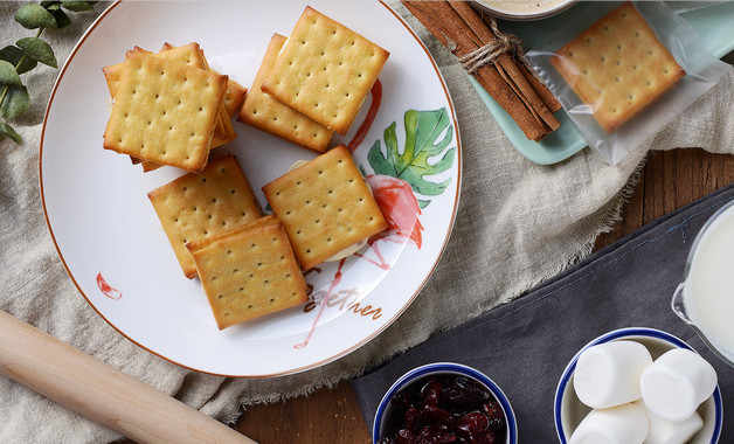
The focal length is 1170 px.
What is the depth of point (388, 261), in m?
0.588
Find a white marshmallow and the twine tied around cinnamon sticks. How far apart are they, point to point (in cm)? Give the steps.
White marshmallow: pixel (610, 373), depth ≈ 53.2 cm
Twine tied around cinnamon sticks: pixel (493, 49), depth ≈ 56.9 cm
Gap across the image ≈ 16.0 cm
Depth gap = 56.9 - 53.2 = 3.7 cm
Distance = √(gap across the image² + depth gap²) = √(16.0² + 3.7²) = 16.4 cm
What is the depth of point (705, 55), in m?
0.572
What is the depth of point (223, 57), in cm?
58.8
